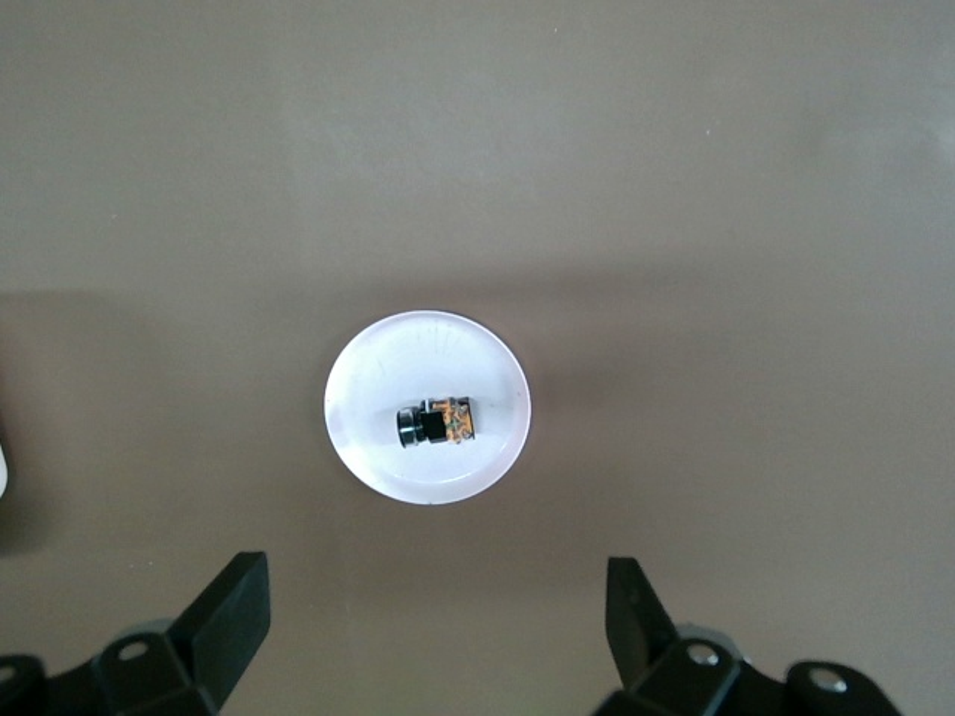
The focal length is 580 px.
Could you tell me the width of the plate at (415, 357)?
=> 18.6 cm.
